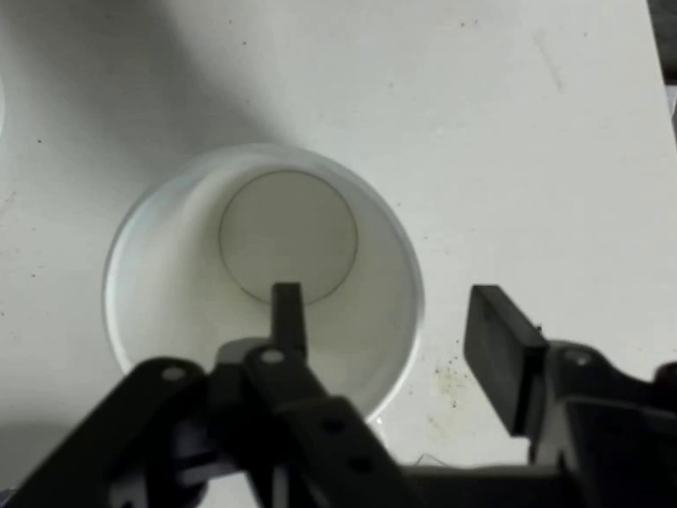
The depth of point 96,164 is 29 centimetres.
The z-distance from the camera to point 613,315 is 31 centimetres.
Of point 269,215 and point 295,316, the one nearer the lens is point 295,316.
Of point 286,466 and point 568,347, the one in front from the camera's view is point 286,466.
